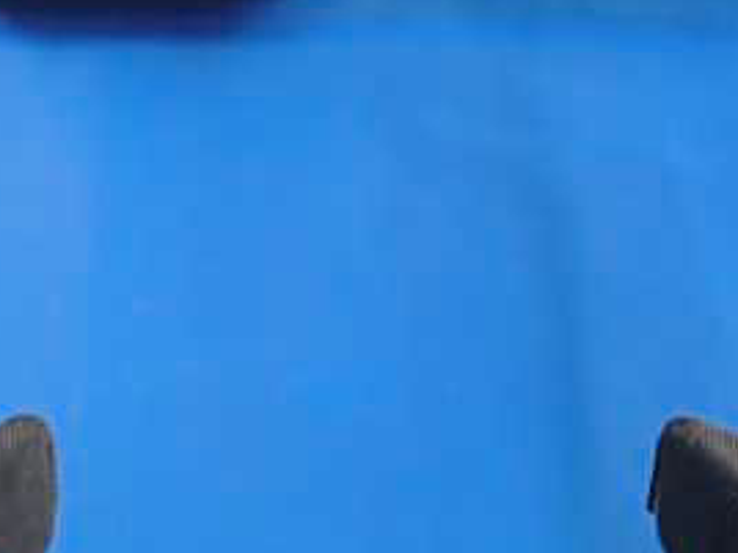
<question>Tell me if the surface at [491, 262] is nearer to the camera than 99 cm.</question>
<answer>yes</answer>
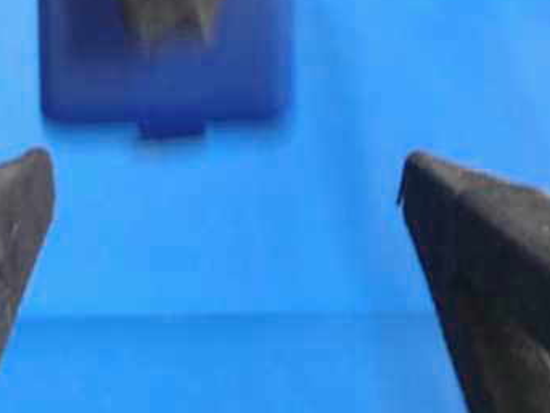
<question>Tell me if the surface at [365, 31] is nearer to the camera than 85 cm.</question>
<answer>yes</answer>
